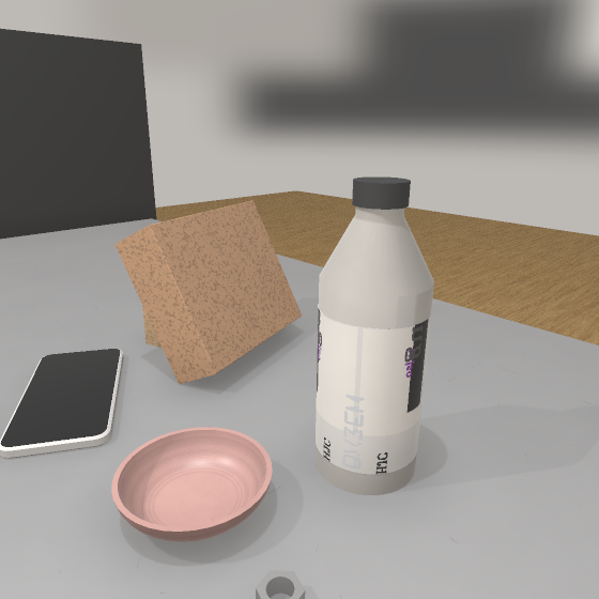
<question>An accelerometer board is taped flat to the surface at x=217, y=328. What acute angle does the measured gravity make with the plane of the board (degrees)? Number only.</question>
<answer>27</answer>
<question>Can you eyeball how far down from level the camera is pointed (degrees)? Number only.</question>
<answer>20</answer>
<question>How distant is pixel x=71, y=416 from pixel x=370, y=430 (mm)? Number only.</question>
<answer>214</answer>
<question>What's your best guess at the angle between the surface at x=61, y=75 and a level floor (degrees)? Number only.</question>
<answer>90</answer>
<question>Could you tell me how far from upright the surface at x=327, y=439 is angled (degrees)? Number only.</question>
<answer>0</answer>
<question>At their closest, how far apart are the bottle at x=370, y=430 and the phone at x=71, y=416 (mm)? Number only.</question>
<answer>140</answer>
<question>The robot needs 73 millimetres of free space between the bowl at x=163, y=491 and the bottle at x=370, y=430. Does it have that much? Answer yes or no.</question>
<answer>No</answer>
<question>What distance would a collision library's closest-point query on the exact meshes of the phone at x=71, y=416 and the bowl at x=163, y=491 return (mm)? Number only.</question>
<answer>50</answer>
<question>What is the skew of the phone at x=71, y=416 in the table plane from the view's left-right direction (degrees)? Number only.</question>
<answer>76</answer>
